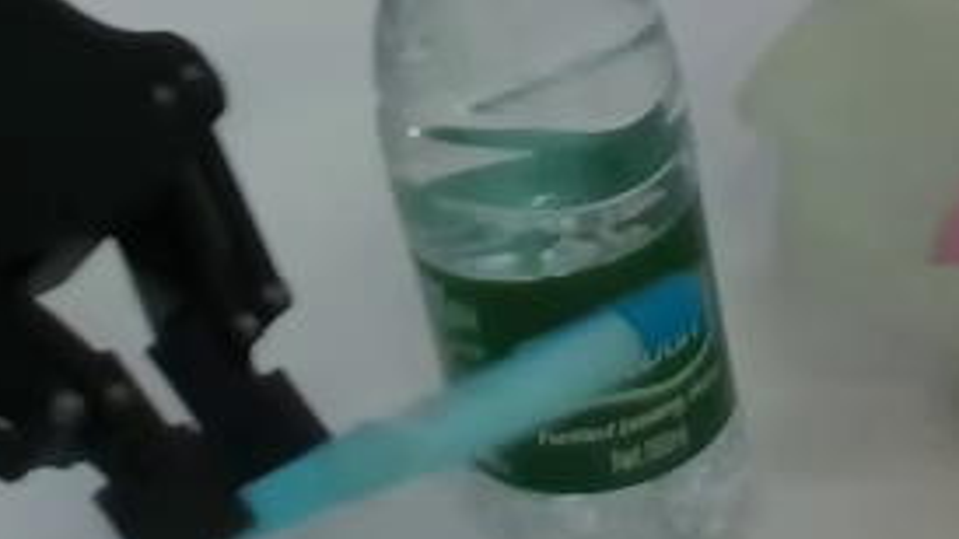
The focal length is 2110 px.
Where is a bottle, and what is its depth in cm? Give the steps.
Pixel: (554, 176)
Edge pixels: (390, 182), (690, 128)
Apparent span = sqrt((690 - 390)^2 + (182 - 128)^2) = 305 px
Physical span: about 5.8 cm
Distance = focal length * physical span / apparent span = 2110 * 5.8 / 305 = 40.1 cm
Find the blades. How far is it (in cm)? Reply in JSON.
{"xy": [411, 439], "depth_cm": 36.8}
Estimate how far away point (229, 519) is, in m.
0.352
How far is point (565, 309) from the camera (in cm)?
40.1
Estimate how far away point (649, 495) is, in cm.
42.6
